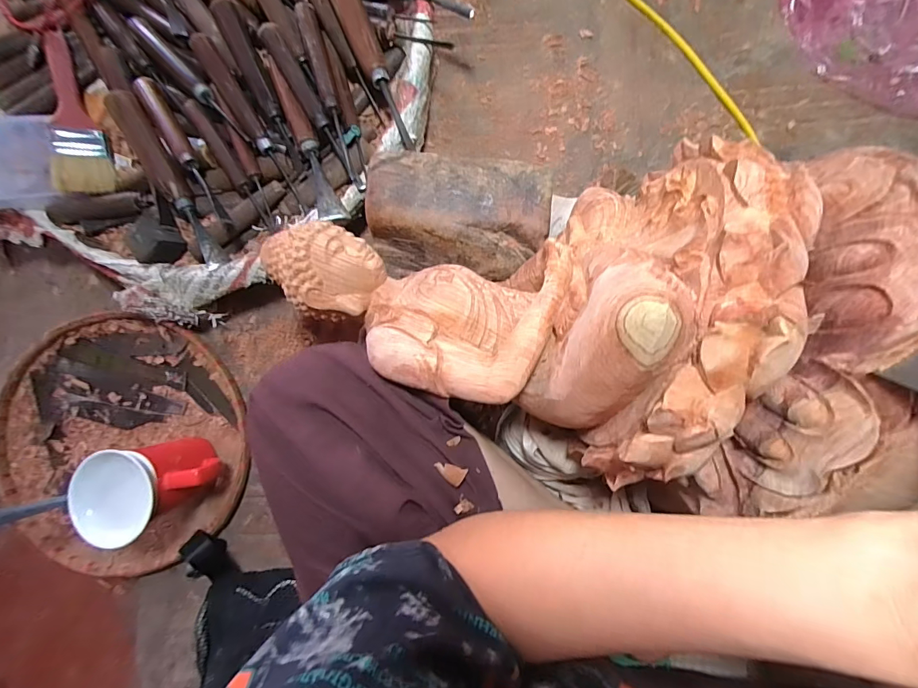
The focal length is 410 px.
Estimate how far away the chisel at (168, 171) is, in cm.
40.5
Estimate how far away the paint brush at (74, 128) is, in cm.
43.0
